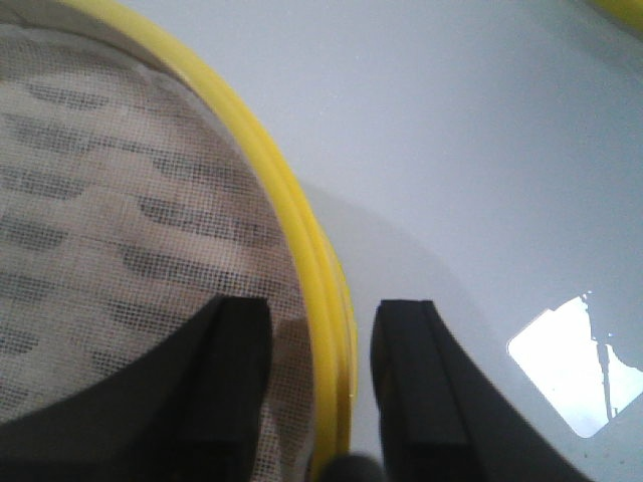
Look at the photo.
Distance from camera to the point at column 283, row 402 minus distance to the point at column 189, row 382: what is it?
[1] 9.9 cm
[2] 5.0 cm
[3] 19.6 cm
[4] 2.5 cm
Answer: [2] 5.0 cm
Which object lies further away from the lens, the point at column 573, row 70 or the point at column 159, row 354?
[1] the point at column 159, row 354
[2] the point at column 573, row 70
Answer: [2] the point at column 573, row 70
I want to know how far the point at column 159, row 354 is from the point at column 14, row 320.
[1] 8.0 cm
[2] 3.8 cm
[3] 0.8 cm
[4] 1.8 cm
Answer: [1] 8.0 cm
Depth of the point at column 14, row 320 from the viewer?
[1] 8.1 cm
[2] 14.0 cm
Answer: [2] 14.0 cm
What's the 3D distance the point at column 283, row 402 to the point at column 265, row 277?
[1] 1.5 cm
[2] 3.3 cm
Answer: [2] 3.3 cm
Tell me how far into the scene the point at column 265, row 277 sits, measured from the camera.
[1] 27.6 cm
[2] 54.9 cm
[3] 13.9 cm
Answer: [3] 13.9 cm
